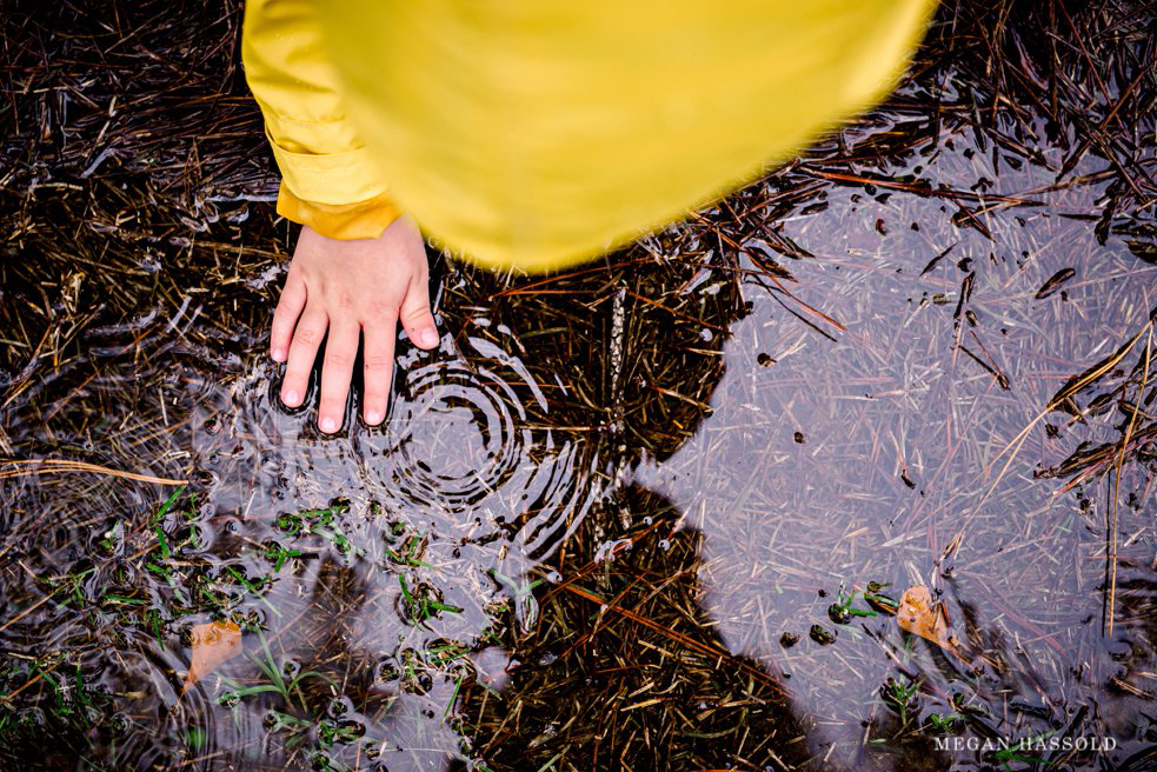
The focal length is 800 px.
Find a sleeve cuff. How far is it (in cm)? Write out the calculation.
Position in the image: (339, 214)
Edges: (277, 207), (400, 215)
Apparent size = √((400 − 277)² + (215 − 207)²) = 123 px
Actual size ≈ 7.6 cm
Distance = focal length × actual size ÷ apparent size = 800 × 7.6 ÷ 123 = 49.4 cm
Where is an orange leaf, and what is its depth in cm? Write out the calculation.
Position in the image: (212, 649)
Edges: (181, 694), (233, 621)
Apparent size = √((233 − 181)² + (694 − 621)²) = 90 px
Actual size ≈ 6.3 cm
Distance = focal length × actual size ÷ apparent size = 800 × 6.3 ÷ 90 = 56.0 cm
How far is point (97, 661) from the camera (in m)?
0.562
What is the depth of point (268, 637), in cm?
56.9
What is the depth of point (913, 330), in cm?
60.2
